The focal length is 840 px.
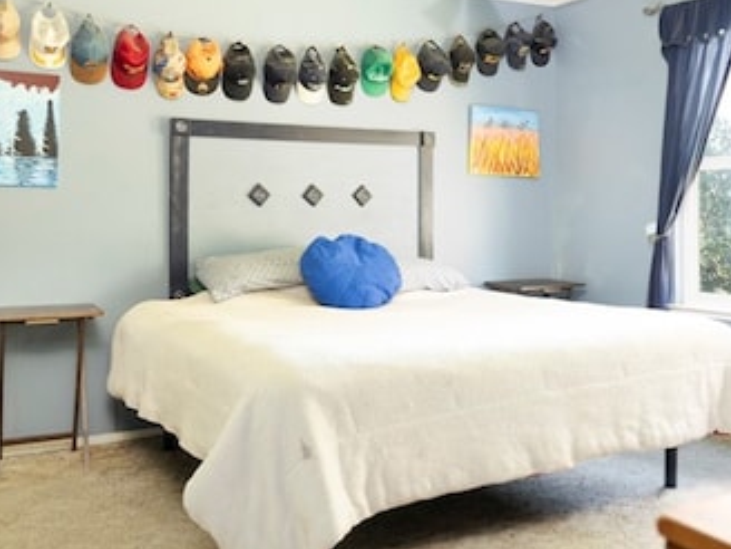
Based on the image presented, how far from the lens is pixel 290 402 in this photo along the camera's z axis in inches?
89.7

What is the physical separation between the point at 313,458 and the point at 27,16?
276 cm

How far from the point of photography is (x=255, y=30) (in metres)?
4.40

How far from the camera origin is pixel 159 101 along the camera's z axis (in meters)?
4.17

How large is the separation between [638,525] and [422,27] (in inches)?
122

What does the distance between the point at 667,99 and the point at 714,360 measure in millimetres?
1928

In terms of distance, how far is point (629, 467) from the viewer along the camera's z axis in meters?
3.55

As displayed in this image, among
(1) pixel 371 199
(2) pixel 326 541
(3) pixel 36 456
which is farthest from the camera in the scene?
(1) pixel 371 199

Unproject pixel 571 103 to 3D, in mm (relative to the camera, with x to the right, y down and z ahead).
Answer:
(1303, -1075, 5182)

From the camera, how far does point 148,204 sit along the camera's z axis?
4167mm

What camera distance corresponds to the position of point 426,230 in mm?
4851

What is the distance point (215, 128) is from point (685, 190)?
2493 millimetres

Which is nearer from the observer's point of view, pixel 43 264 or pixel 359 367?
pixel 359 367

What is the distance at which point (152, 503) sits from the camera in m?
3.25

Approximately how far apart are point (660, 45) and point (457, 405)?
291 cm

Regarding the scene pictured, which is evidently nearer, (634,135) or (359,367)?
(359,367)

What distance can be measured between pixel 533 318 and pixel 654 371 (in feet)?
1.91

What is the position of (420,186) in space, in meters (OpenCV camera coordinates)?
(0.32, -0.51, 4.83)

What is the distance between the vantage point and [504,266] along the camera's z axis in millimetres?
5171

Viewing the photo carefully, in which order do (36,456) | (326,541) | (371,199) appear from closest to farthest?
(326,541)
(36,456)
(371,199)

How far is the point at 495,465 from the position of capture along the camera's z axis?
8.46 feet

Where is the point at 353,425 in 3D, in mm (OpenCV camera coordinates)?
(-31, 420, 2352)
